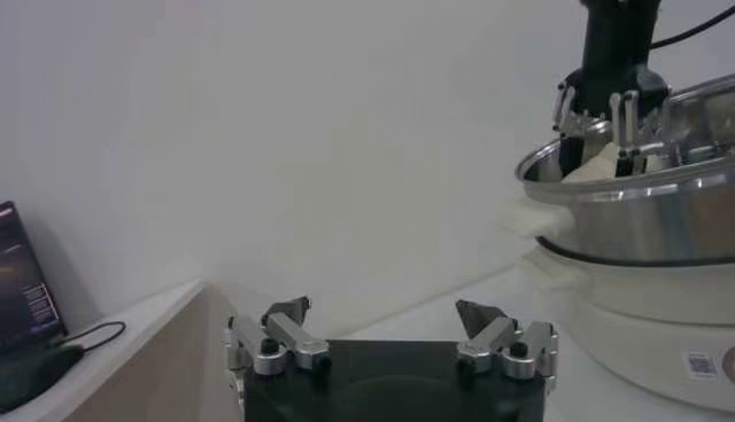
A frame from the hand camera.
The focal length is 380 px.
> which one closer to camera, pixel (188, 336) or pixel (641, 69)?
Pixel (641, 69).
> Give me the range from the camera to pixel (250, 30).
60.1 cm.
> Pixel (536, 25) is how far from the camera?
58.4 cm.
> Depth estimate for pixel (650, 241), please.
28.2 cm.
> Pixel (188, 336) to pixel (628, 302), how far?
69.7 cm.
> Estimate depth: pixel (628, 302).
32.1 cm.
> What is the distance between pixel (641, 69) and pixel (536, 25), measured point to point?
33.7 cm.
